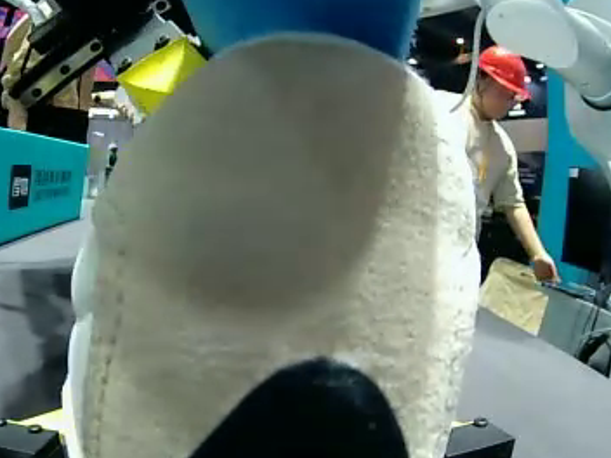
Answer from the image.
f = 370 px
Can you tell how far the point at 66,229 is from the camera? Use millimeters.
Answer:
Around 481mm.
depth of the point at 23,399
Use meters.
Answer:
0.108m from the camera.
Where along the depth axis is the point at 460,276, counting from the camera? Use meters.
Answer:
Close to 0.064m.
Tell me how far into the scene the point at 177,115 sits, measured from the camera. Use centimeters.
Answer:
I'd estimate 6.0cm.
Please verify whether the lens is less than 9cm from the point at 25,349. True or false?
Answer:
false
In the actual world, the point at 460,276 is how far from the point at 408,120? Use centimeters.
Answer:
~3.0cm
